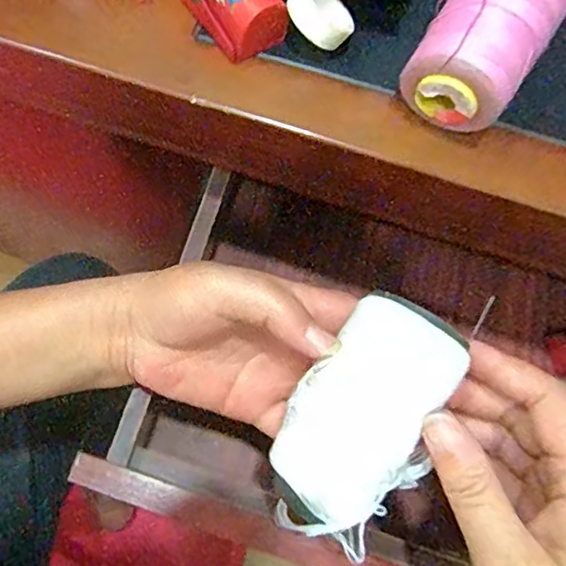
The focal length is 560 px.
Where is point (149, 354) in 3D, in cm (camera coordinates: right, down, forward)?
(-7.1, 3.6, 28.7)

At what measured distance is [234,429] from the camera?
405 mm

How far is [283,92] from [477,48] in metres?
0.097

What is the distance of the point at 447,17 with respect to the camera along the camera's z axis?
26.7 cm

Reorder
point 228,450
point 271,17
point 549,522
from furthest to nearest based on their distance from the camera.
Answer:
point 228,450 → point 271,17 → point 549,522

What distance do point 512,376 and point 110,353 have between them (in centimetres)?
19.0

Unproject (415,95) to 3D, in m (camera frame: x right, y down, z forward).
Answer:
(0.061, -0.091, 0.277)

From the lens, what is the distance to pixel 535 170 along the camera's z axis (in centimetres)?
29.8

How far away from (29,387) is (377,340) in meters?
0.188

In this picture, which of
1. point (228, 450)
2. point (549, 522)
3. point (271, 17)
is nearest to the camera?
point (549, 522)

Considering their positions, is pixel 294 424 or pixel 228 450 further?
pixel 228 450

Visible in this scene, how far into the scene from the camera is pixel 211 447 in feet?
1.297

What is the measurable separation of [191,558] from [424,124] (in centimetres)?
76.9

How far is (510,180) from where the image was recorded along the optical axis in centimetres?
29.7

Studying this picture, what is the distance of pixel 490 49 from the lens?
0.843ft

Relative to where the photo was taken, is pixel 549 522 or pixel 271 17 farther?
pixel 271 17

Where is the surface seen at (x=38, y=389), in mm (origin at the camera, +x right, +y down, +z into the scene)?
(-138, 60, 303)

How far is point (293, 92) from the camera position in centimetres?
30.4

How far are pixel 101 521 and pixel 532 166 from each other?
0.767 meters

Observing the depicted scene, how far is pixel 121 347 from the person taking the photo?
288mm

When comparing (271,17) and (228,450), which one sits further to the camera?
(228,450)

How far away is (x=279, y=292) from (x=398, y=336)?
5.7cm

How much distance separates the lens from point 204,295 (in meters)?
0.267
